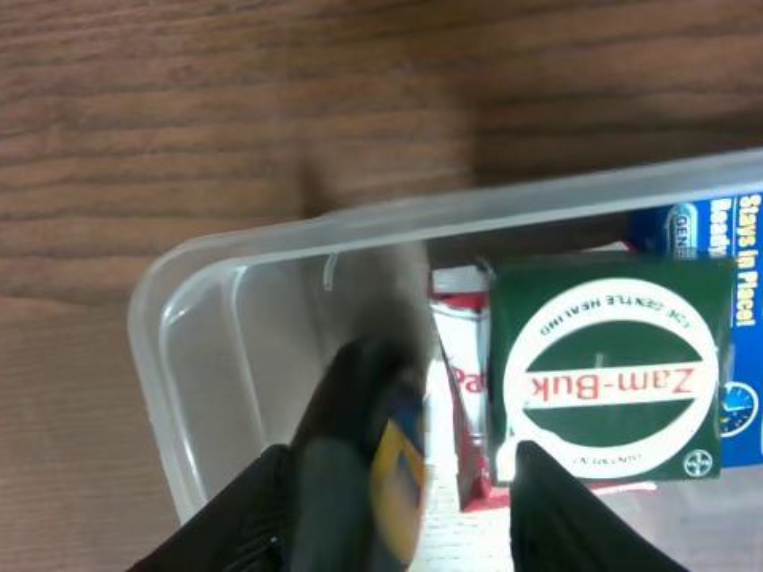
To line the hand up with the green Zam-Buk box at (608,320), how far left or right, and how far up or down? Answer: right: 0.055 m, then up: 0.008 m
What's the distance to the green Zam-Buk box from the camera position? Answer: 0.129 m
